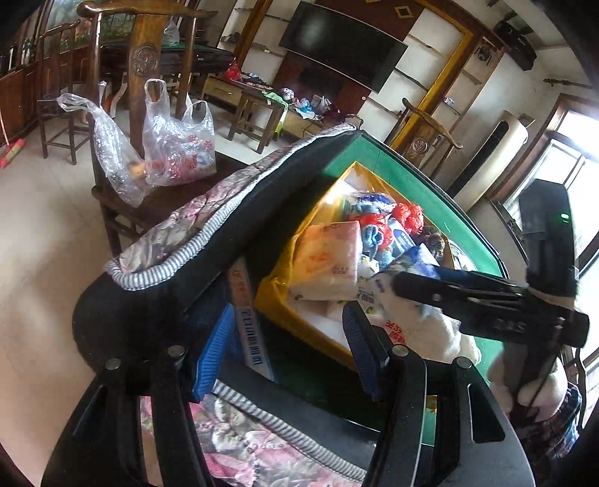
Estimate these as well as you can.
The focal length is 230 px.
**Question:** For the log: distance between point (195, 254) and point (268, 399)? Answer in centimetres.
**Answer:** 11.5 centimetres.

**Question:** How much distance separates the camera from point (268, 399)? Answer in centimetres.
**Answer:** 12.2 centimetres.

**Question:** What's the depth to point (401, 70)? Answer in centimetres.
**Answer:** 162.2 centimetres.

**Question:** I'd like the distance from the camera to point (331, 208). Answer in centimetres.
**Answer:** 26.9 centimetres.

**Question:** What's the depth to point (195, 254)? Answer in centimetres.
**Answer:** 16.5 centimetres.

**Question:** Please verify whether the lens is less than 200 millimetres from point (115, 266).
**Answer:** Yep.

